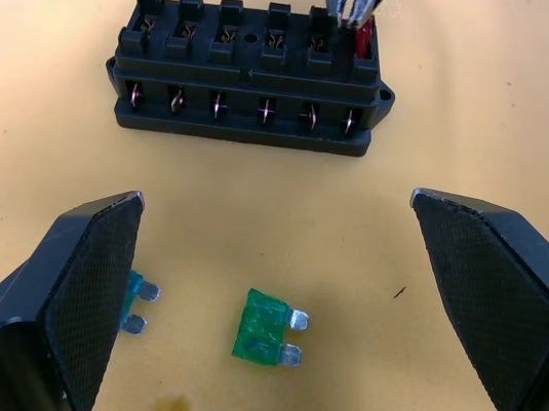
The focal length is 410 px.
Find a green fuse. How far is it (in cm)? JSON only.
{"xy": [265, 330], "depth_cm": 10.8}
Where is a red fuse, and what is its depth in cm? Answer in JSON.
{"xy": [364, 39], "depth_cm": 13.2}
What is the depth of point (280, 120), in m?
0.145
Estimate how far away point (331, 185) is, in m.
0.140
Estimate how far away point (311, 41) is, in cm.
14.1
